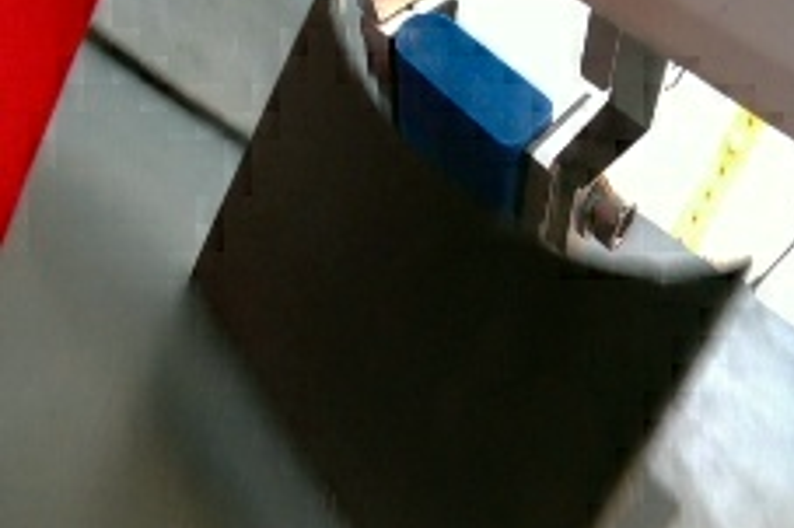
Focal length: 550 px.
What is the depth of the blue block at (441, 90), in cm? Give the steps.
Physical span: about 3.4 cm
Edges: (397, 54), (522, 156)
Span in pixels = sqrt((522 - 397)^2 + (156 - 54)^2) = 161 px
Distance from the camera = focal length * physical span / span in pixels = 550 * 3.4 / 161 = 11.6 cm
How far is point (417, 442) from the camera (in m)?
0.111
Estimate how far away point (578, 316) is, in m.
0.097
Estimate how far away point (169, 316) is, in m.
0.129
